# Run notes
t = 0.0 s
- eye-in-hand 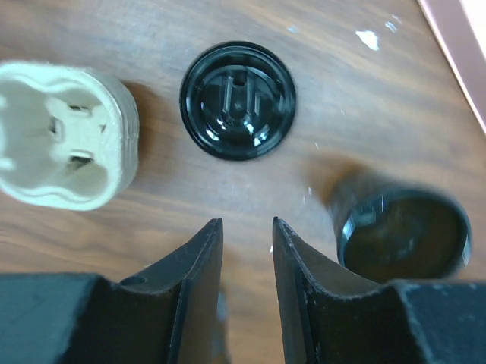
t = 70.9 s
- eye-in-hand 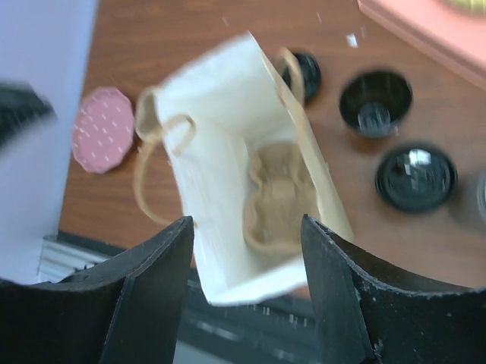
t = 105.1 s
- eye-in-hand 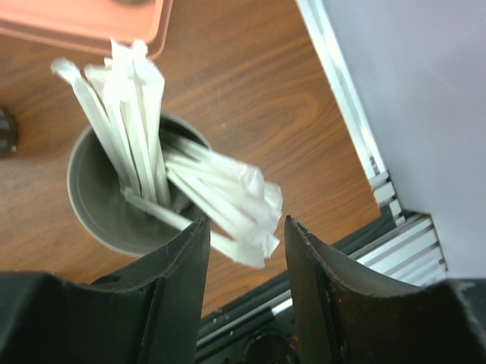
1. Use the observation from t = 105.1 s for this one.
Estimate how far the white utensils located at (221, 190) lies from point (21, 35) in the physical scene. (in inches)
11.7 inches
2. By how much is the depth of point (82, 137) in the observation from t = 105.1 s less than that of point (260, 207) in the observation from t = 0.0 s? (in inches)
4.1 inches
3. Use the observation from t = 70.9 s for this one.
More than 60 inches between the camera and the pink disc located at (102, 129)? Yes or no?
no
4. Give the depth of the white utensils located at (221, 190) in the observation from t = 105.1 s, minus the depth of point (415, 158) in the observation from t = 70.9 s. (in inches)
-5.9 inches
